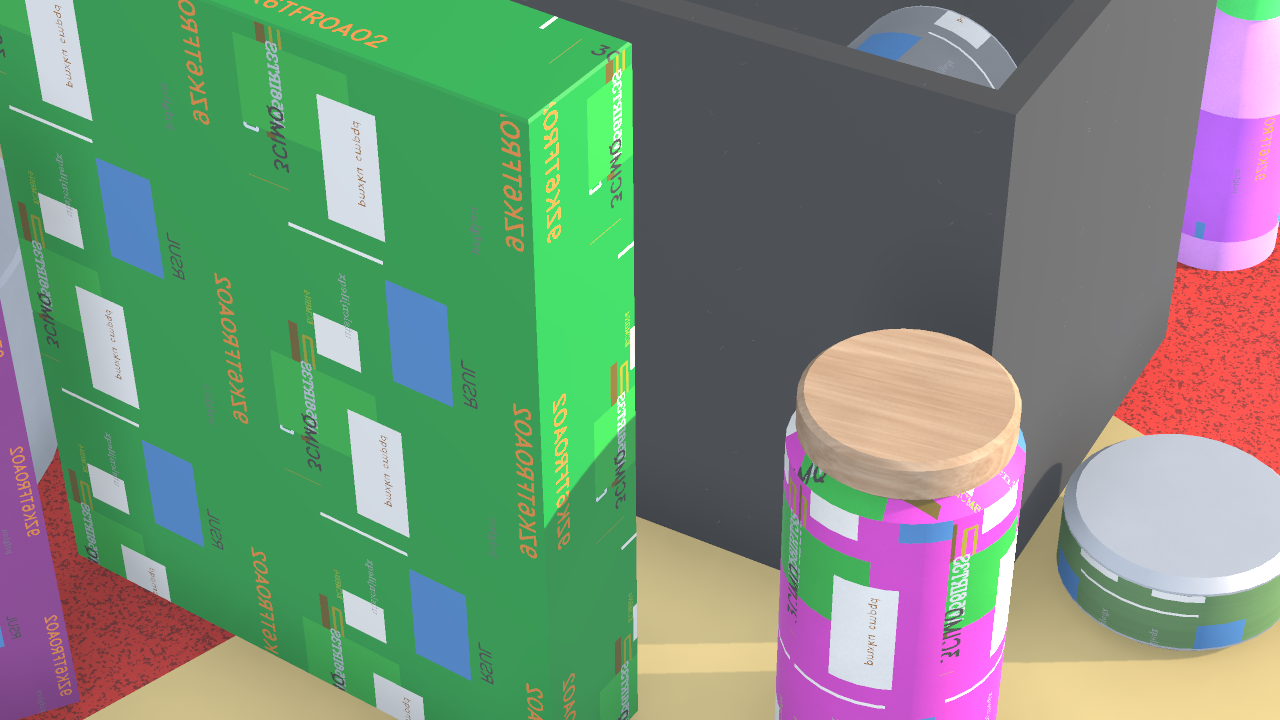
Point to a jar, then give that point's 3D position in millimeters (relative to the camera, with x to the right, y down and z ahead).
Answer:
[898,531], at (76, 51, 764)

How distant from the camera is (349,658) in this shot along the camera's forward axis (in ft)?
2.889

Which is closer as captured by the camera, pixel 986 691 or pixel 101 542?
pixel 986 691

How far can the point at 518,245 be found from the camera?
71.7 centimetres

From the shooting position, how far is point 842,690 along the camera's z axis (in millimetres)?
811

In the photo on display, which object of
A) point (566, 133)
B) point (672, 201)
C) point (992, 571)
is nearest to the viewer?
point (566, 133)

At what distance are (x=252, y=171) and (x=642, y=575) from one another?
247mm

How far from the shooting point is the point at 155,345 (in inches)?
33.37

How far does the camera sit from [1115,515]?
2.991 feet

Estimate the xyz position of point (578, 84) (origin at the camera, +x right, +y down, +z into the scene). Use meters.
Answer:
(-0.017, -0.075, 0.704)

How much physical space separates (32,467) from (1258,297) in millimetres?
516

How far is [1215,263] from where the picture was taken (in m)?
1.082

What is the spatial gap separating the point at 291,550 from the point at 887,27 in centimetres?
29.0

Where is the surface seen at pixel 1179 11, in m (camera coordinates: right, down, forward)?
(0.190, -0.123, 0.909)

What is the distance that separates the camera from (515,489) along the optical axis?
777 millimetres

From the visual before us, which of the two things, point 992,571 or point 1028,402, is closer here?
point 992,571

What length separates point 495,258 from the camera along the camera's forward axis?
72.6 cm

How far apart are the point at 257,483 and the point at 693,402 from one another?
160mm
